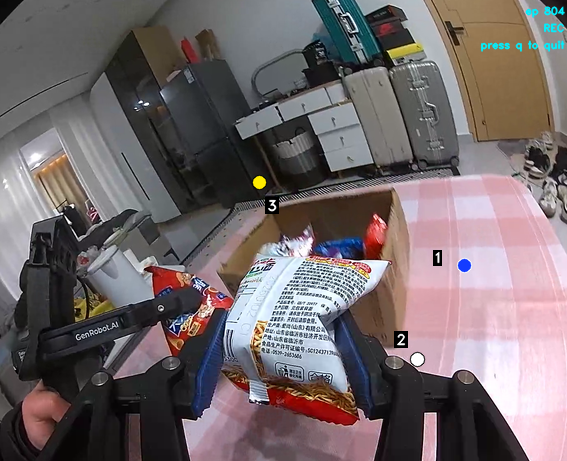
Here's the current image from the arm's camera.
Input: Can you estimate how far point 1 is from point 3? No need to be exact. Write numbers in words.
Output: two hundred seventeen centimetres
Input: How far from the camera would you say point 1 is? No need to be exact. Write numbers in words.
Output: twenty-seven centimetres
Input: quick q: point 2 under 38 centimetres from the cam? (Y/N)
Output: Y
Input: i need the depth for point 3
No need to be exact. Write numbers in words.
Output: two hundred thirty-three centimetres
